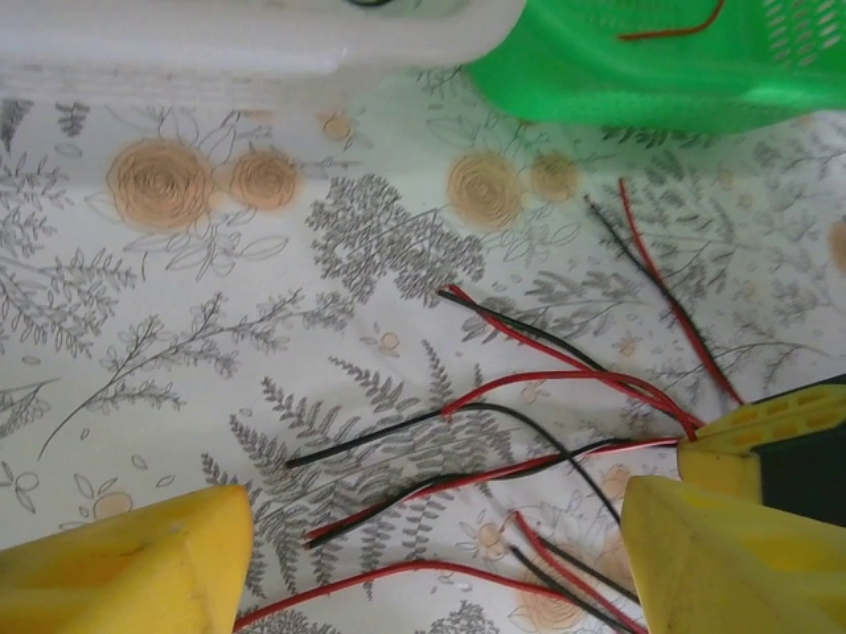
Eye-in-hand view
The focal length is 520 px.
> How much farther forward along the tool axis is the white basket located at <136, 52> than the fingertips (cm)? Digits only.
6.5
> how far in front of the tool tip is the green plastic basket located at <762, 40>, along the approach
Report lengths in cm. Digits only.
29.4
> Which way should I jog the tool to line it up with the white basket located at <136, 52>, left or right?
left
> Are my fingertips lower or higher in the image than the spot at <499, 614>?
higher
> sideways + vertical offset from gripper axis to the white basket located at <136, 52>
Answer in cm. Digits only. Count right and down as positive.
-7.0, -7.6
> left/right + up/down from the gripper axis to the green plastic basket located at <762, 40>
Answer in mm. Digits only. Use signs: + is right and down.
206, -89
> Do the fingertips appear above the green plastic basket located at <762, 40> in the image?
no
